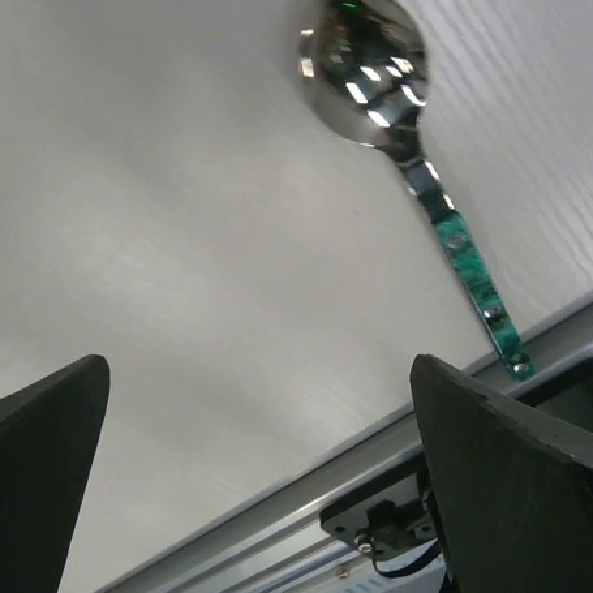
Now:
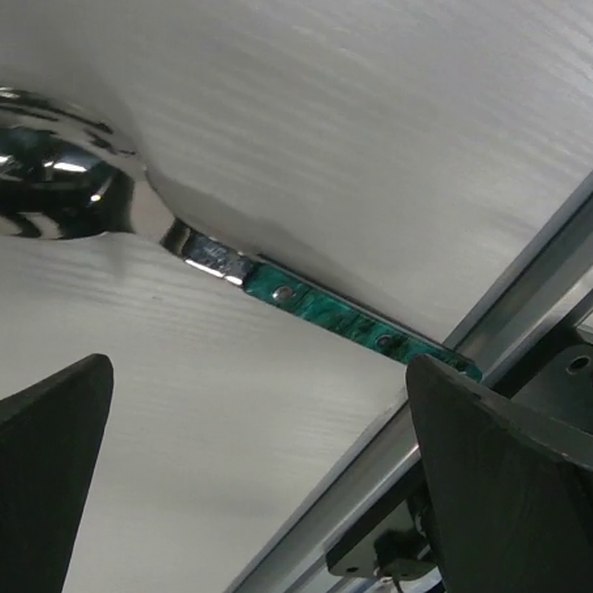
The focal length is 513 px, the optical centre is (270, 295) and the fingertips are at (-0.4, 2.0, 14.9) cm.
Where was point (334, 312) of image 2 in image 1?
[477, 271]
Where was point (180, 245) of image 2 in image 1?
[407, 164]
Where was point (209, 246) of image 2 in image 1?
[427, 179]
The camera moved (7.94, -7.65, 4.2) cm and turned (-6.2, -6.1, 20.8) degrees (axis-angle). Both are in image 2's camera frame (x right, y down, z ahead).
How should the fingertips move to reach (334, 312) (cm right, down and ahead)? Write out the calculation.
Match in image 1: (477, 271)
Lens distortion: small
With the camera's turn undone = (477, 271) rotated by (6.2, 6.1, -20.8) degrees = (513, 126)
Parallax in y = 126 - 312 = -186 px
Pixels from centre = 126 - 295 = -169 px
Depth = (focal length * move down - pixels from centre * move ahead) / parallax = (513 * (-7.65) - (-169) * 4.2) / (-186) = (-3924.45 - (-709.8)) / (-186) = -3214.65 / (-186) = 17.3 cm
Right of the camera = (x - centre x) * depth / focal length = (334 - 270) * 17.3 / 513 = 2.2 cm
Down from the camera = (y - centre y) * depth / focal length = (312 - 295) * 17.3 / 513 = 0.6 cm
From the fingertips = (right, down, depth) - fingertips = (2.2, 0.6, 17.3) - (-0.4, 2.0, 14.9) = (2.6, -1.4, 2.4) cm
Between the fingers? no
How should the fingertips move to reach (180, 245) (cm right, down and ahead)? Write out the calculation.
Match in image 1: (407, 164)
Lens distortion: small
With the camera's turn undone = (407, 164) rotated by (6.2, 6.1, -20.8) degrees = (402, 45)
Parallax in x = 402 - 180 = 222 px
Pixels from centre = 402 - 270 = 132 px
Depth = (focal length * move right - pixels from centre * move ahead) / parallax = (513 * 7.94 - 132 * 4.2) / 222 = (4073.22 - 554.4) / 222 = 3518.82 / 222 = 15.9 cm
Right of the camera = (x - centre x) * depth / focal length = (180 - 270) * 15.9 / 513 = -2.8 cm
Down from the camera = (y - centre y) * depth / focal length = (245 - 295) * 15.9 / 513 = -1.5 cm
From the fingertips = (right, down, depth) - fingertips = (-2.8, -1.5, 15.9) - (-0.4, 2.0, 14.9) = (-2.4, -3.5, 1.0) cm
Between the fingers? no
